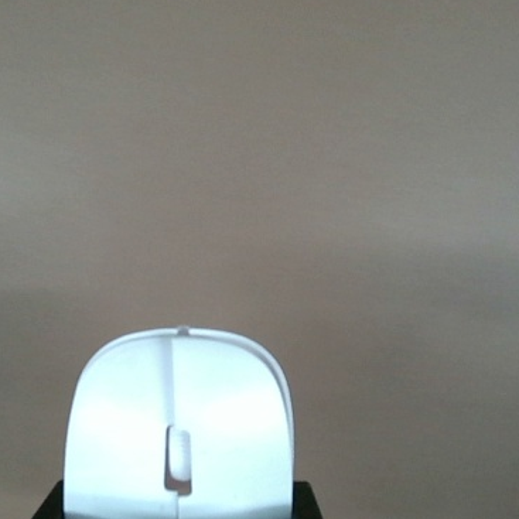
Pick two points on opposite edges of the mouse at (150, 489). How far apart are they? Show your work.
True size ≈ 5.7 cm
Edges: (64, 489), (292, 489)
Size in the image = 292 − 64 = 228 px
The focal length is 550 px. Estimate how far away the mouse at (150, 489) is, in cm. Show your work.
Distance = focal length × true size / size in the image = 550 × 5.7 / 228 = 13.8 cm
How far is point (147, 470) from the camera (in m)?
0.135
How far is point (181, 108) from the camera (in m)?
0.278
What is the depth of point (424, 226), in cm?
28.9
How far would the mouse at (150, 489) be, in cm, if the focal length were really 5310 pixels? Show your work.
Distance = focal length × true size / size in the image = 5310 × 5.7 / 228 = 132.8 cm
